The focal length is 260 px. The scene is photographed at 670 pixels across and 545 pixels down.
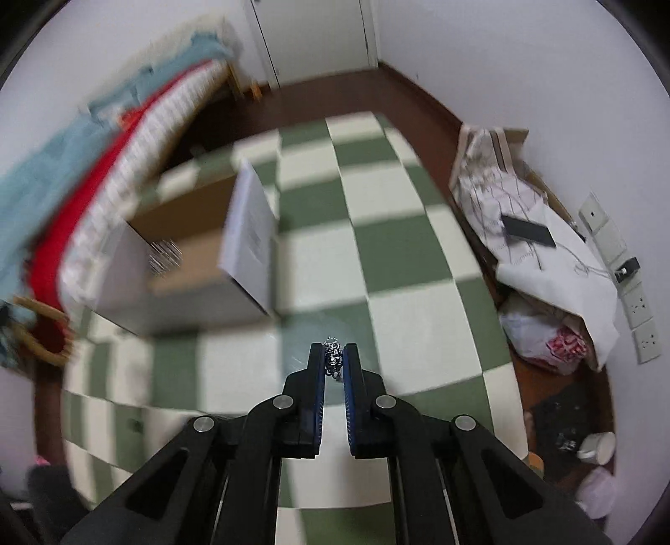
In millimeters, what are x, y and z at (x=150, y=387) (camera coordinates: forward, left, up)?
(196, 182, -102)

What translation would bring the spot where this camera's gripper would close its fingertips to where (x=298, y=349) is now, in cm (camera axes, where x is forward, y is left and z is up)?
(6.6, 2.8, -1.3)

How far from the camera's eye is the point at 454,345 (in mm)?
176

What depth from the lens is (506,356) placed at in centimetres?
16.3

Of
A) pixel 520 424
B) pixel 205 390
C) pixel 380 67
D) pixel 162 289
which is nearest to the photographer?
pixel 520 424

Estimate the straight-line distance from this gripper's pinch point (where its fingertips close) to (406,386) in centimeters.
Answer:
7.4

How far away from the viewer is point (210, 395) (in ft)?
0.611

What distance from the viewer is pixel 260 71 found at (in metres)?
1.495

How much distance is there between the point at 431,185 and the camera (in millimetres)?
254

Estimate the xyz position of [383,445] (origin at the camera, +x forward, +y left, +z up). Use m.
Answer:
(0.061, -0.014, -0.044)

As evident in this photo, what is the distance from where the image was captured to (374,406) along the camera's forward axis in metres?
0.072

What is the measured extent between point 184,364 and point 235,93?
2251mm

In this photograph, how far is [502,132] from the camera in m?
0.486

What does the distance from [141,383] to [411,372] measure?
0.851ft

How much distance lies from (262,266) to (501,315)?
24.16 inches

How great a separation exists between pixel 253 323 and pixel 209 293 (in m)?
0.056

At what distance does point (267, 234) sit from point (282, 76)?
7.156ft

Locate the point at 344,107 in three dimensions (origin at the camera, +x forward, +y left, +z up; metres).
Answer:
(1.245, -0.061, 1.025)

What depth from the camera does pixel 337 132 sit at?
33.2 cm

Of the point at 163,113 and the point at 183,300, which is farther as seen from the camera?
the point at 163,113

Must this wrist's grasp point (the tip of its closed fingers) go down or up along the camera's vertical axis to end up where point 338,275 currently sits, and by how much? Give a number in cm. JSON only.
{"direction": "up", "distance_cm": 4.5}

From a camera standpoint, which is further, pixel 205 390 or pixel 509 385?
pixel 205 390

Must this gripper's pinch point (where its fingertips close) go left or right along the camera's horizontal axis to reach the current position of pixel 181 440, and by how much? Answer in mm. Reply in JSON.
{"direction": "left", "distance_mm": 42}

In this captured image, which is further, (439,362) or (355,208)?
(355,208)

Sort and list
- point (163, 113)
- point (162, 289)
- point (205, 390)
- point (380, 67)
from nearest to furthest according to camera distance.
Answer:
point (205, 390) < point (162, 289) < point (163, 113) < point (380, 67)

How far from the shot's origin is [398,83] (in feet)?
4.548

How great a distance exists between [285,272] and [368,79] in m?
1.997
